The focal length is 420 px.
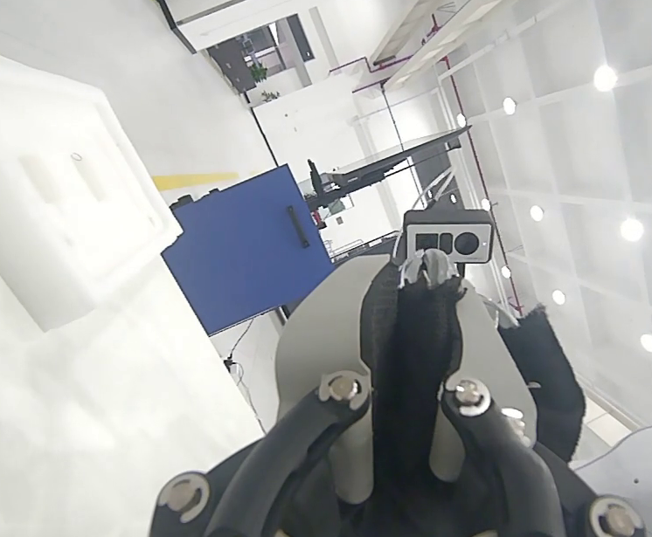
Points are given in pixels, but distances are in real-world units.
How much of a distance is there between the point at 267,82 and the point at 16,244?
700.4 centimetres

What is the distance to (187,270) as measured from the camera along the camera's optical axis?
1.327 m

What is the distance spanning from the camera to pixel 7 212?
31.0 centimetres

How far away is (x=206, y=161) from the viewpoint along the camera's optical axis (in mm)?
3868

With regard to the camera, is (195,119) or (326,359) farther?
(195,119)

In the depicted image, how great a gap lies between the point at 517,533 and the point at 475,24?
6839mm

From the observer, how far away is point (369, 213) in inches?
244.92

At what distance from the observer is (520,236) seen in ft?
19.904

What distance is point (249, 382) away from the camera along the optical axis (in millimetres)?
2572

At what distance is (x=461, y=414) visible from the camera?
8.4cm

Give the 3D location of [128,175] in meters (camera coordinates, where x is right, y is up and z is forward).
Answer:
(-0.236, 0.112, 0.539)

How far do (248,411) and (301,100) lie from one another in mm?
6680

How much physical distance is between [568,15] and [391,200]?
10.082 feet

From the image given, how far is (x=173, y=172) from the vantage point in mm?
2955

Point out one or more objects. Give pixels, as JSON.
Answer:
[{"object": "cable", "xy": [406, 411]}]

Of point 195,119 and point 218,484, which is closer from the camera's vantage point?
point 218,484

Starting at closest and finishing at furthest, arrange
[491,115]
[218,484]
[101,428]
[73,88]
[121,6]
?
[218,484]
[101,428]
[73,88]
[121,6]
[491,115]

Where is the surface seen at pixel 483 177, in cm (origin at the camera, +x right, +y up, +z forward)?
(256.8, 149.4, 664.1)
